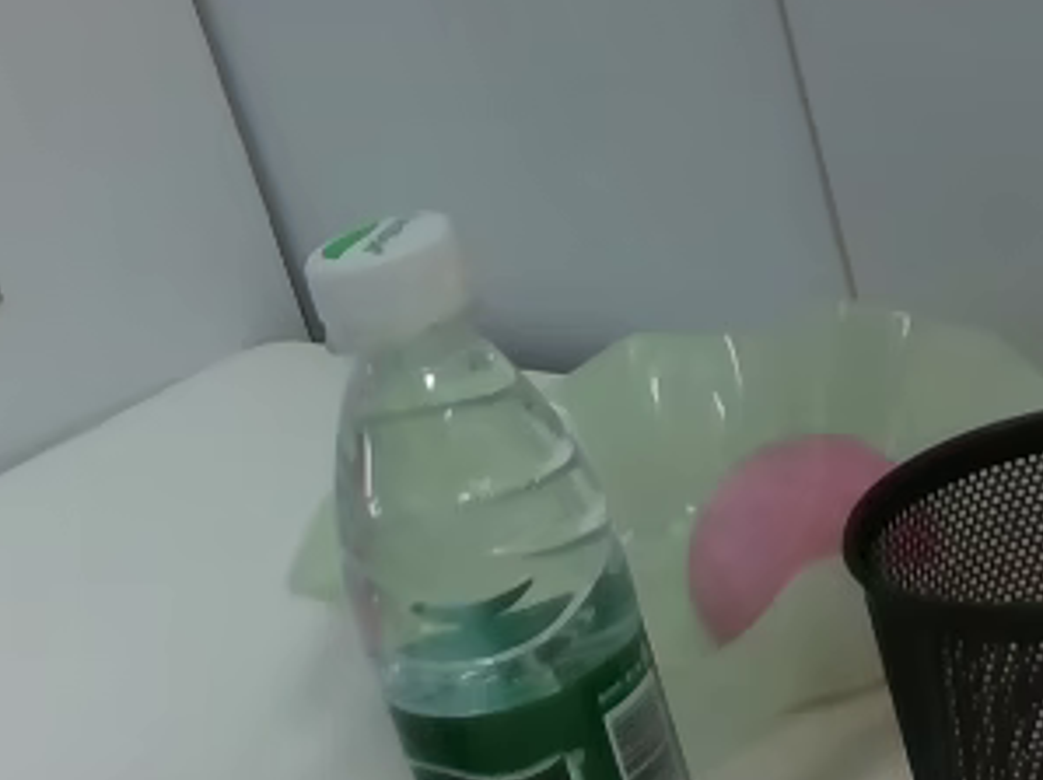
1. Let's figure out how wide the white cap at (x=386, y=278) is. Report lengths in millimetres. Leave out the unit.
30
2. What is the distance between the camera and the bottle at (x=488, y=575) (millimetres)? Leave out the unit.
435
